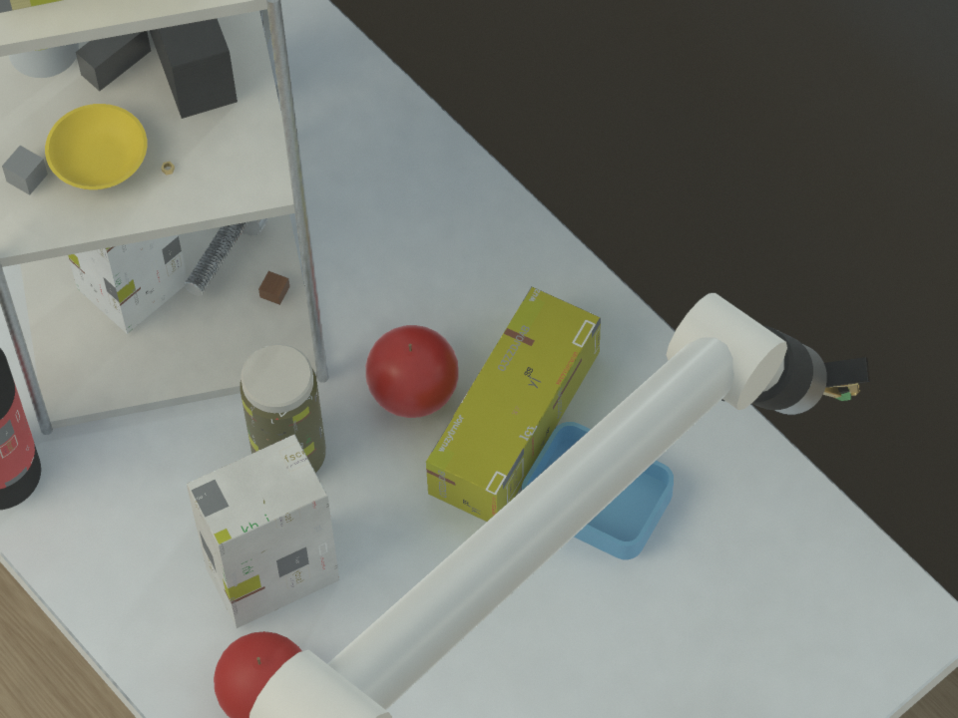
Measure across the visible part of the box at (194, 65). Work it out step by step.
Actual size ≈ 5.4 cm
Edges: (166, 74), (229, 55)
Apparent size = √((229 - 166)² + (74 - 55)²) = 66 px
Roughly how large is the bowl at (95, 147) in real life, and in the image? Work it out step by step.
Actual size ≈ 8.3 cm
Edges: (45, 147), (146, 147)
Apparent size = 146 - 45 = 101 px
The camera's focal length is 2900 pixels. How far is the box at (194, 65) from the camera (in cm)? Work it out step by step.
Distance = focal length · actual size / apparent size = 2900 · 5.4 / 66 = 237.3 cm
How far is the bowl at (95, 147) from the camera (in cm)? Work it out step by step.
Distance = focal length · actual size / apparent size = 2900 · 8.3 / 101 = 238.3 cm
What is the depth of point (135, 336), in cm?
264.5
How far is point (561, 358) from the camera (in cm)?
256.7
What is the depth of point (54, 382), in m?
2.623
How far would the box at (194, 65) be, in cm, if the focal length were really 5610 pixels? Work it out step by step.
Distance = focal length · actual size / apparent size = 5610 · 5.4 / 66 = 459.0 cm
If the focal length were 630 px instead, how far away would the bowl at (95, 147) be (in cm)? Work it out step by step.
Distance = focal length · actual size / apparent size = 630 · 8.3 / 101 = 51.8 cm
